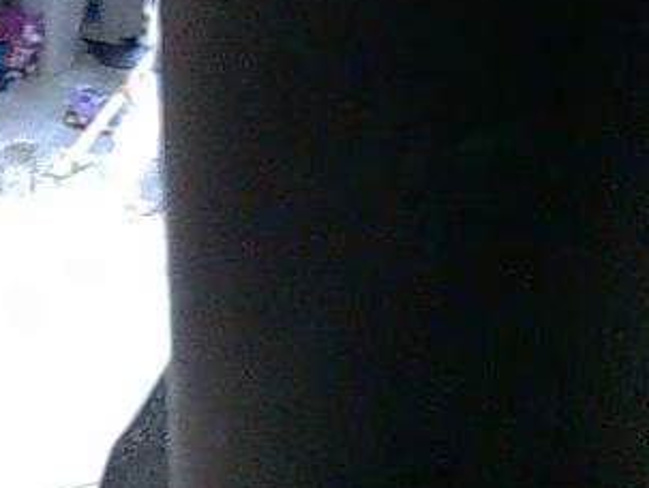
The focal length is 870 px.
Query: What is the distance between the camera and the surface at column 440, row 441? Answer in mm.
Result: Maybe 66 mm.
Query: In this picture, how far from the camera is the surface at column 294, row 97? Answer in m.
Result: It's roughly 0.060 m from the lens.
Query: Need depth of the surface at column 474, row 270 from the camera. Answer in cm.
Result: The depth is 6.2 cm.
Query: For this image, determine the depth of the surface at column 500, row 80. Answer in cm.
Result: I'd say 5.9 cm.
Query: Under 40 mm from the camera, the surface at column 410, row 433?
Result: no
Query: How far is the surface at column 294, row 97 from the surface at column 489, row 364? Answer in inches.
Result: That's roughly 0.9 in.
